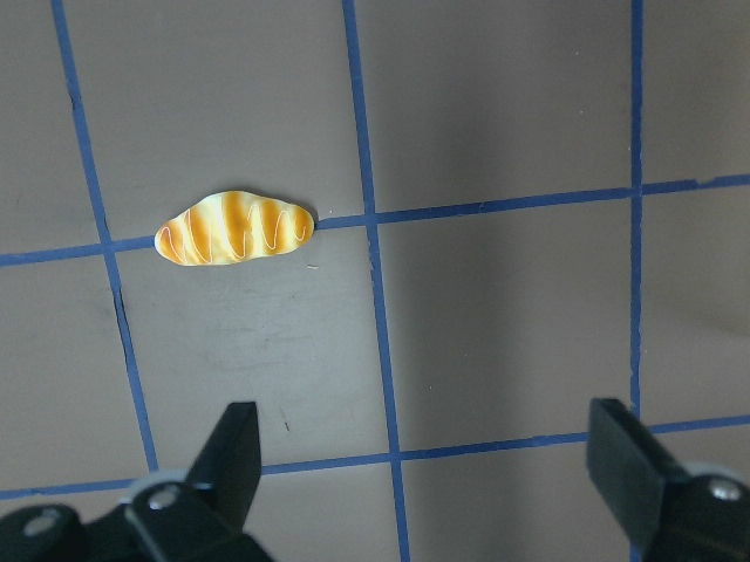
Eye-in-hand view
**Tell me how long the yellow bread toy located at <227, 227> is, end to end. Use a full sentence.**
The longest side of the yellow bread toy located at <227, 227> is approximately 13.0 cm.

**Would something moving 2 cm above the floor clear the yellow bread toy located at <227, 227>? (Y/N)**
N.

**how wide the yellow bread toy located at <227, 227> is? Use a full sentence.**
The width of the yellow bread toy located at <227, 227> is 6.0 cm.

